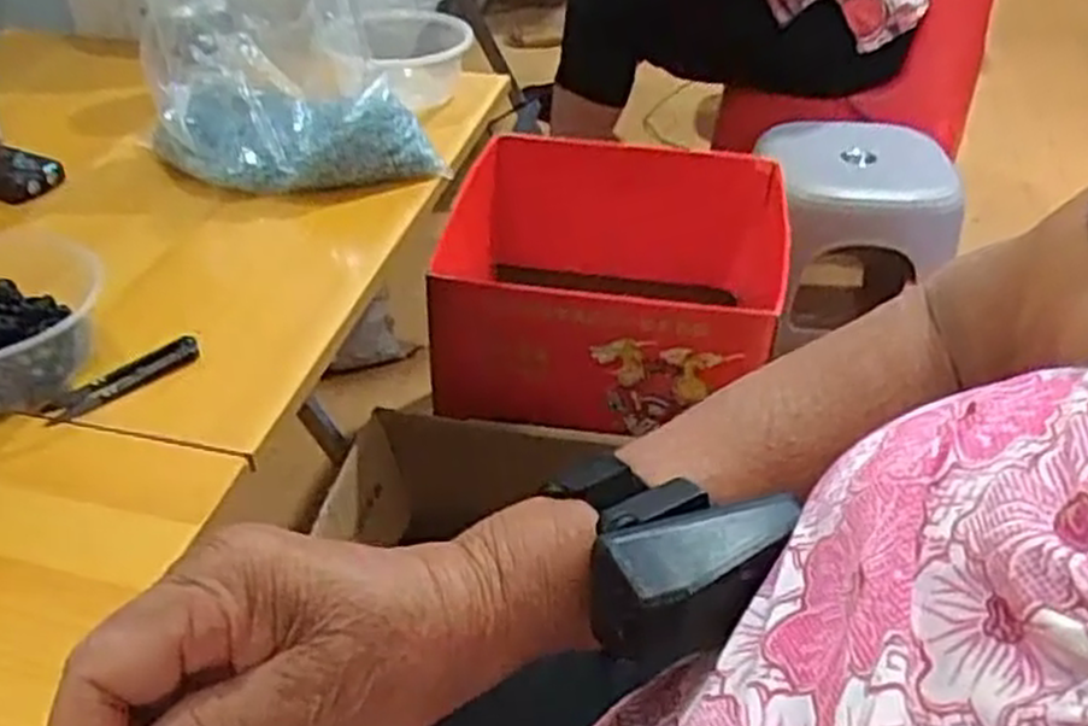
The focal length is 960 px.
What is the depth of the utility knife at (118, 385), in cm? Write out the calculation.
Edges: (46, 419), (199, 343)
True size parallel to the image plane ≈ 10.5 cm
Apparent size = √((199 - 46)² + (419 - 343)²) = 171 px
Distance from the camera = focal length · true size / apparent size = 960 · 10.5 / 171 = 58.9 cm
